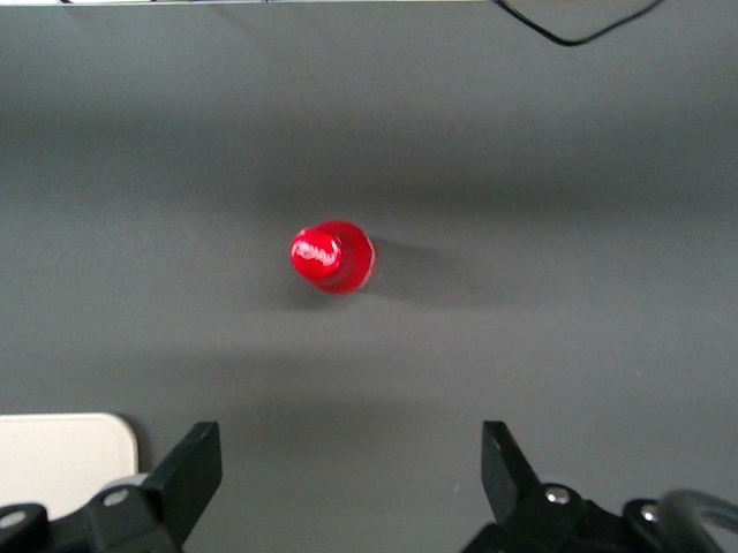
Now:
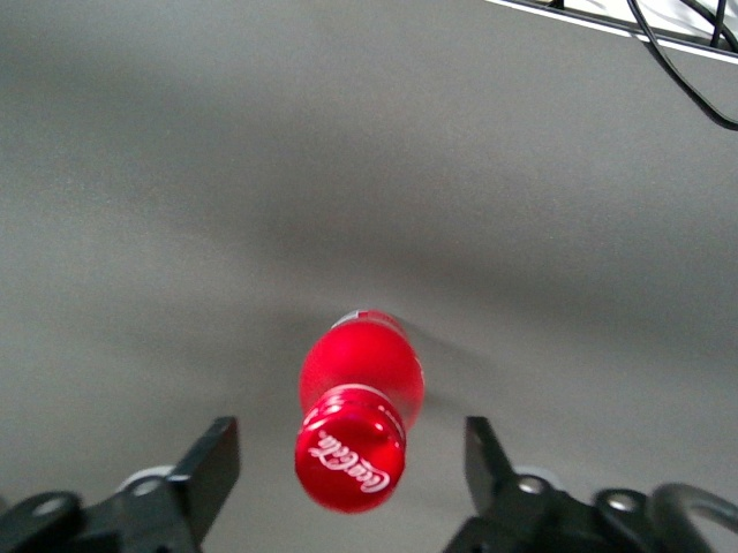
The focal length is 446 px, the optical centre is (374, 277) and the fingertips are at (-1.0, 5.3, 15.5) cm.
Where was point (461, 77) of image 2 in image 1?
[372, 59]
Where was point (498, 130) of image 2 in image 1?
[407, 90]
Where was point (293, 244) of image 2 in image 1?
[286, 203]
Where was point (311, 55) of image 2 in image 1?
[265, 71]
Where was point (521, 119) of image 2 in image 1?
[421, 77]
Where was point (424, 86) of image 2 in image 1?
[349, 73]
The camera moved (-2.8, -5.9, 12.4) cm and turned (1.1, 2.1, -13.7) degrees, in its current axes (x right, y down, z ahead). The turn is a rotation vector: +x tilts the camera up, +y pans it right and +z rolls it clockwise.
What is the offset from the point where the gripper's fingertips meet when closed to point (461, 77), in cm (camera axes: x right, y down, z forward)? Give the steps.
Match in image 1: (372, 59)
Lens distortion: small
Corrected for the turn = (372, 59) rotated by (-1.1, -2.1, 13.7) degrees = (406, 73)
Disparity in x = 406 - 461 = -55 px
Pixels from centre = 406 - 374 = 32 px
Depth = (focal length · move right - pixels from centre · move ahead) / disparity = (446 · (-2.8) - 32 · 12.4) / (-55) = (-1248.8 - 396.8) / (-55) = -1645.6 / (-55) = 29.9 cm
Right of the camera = (x - centre x) · depth / focal length = (461 - 374) · 29.9 / 446 = 5.8 cm
Down from the camera = (y - centre y) · depth / focal length = (77 - 277) · 29.9 / 446 = -13.4 cm
Offset = (right, down, depth) - fingertips = (5.8, -13.4, 29.9) - (-1.0, 5.3, 15.5) = (6.8, -18.7, 14.4) cm
Would the fingertips close on that exact spot? no
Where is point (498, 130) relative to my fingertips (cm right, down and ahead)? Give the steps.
Match in image 1: (407, 90)
Lens distortion: small
Corrected for the turn = (407, 90) rotated by (-1.1, -2.1, 13.7) degrees = (432, 112)
Disparity in x = 432 - 498 = -66 px
Pixels from centre = 432 - 374 = 58 px
Depth = (focal length · move right - pixels from centre · move ahead) / disparity = (446 · (-2.8) - 58 · 12.4) / (-66) = (-1248.8 - 719.2) / (-66) = -1968 / (-66) = 29.8 cm
Right of the camera = (x - centre x) · depth / focal length = (498 - 374) · 29.8 / 446 = 8.3 cm
Down from the camera = (y - centre y) · depth / focal length = (130 - 277) · 29.8 / 446 = -9.8 cm
Offset = (right, down, depth) - fingertips = (8.3, -9.8, 29.8) - (-1.0, 5.3, 15.5) = (9.3, -15.1, 14.3) cm
Would the fingertips close on that exact spot? no
